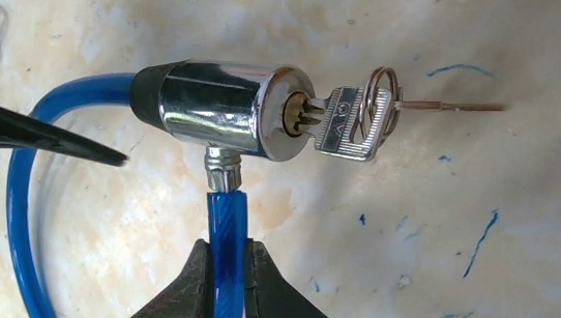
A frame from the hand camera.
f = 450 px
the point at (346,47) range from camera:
163 mm
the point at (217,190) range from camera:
133 mm
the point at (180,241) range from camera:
211 mm
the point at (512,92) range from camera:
138 mm
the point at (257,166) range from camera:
185 mm
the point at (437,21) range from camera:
147 mm
